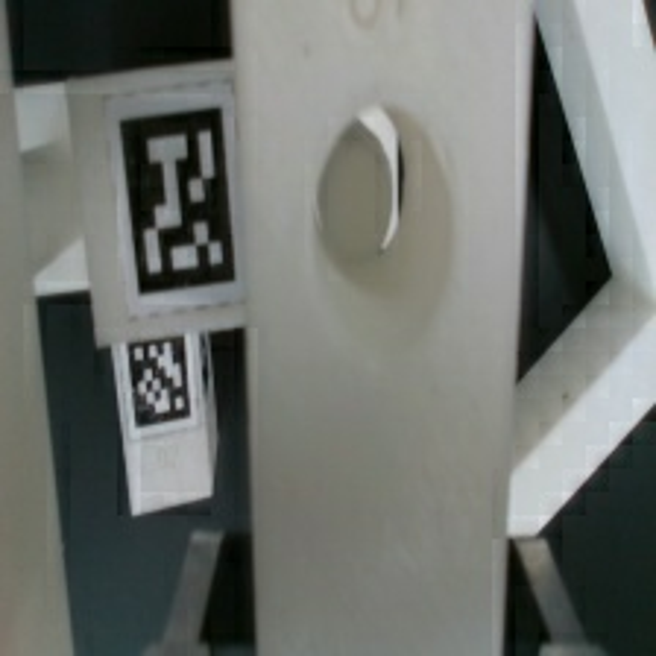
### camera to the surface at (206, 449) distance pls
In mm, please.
180

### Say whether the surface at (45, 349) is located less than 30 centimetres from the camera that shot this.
yes

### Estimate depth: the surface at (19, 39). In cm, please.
17.8

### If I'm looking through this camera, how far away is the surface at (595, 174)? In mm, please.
190

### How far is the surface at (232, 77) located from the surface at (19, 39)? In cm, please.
13.8

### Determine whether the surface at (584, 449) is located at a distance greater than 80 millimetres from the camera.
yes

